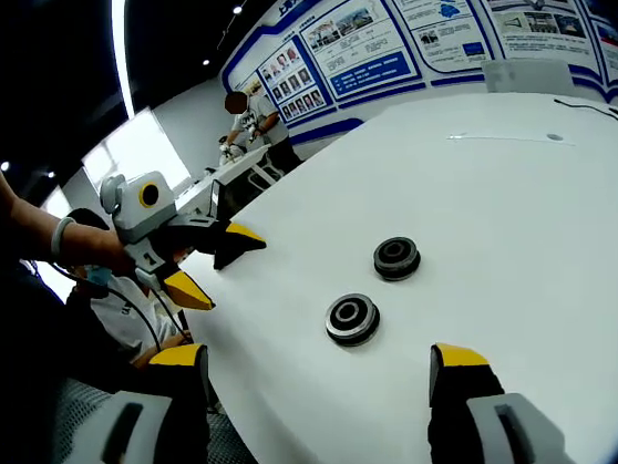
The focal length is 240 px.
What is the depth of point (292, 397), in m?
0.15
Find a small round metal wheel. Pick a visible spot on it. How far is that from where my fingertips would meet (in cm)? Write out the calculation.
Where the fingertips would meet: at (326, 345), depth: about 12.5 cm
Small round metal wheel: at (352, 318), depth: about 17.0 cm
Ahead = object depth - fingertip depth = 17.0 - 12.5 = 4.5 cm
Right of the fingertips: about 2.1 cm
Down from the fingertips: about -0.1 cm
Total distance = sqrt(ahead^2 + right^2 + down^2) = sqrt(4.5^2 + 2.1^2 + (-0.1)^2) = 5.0 cm
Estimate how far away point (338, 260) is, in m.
0.27
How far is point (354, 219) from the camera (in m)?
0.32
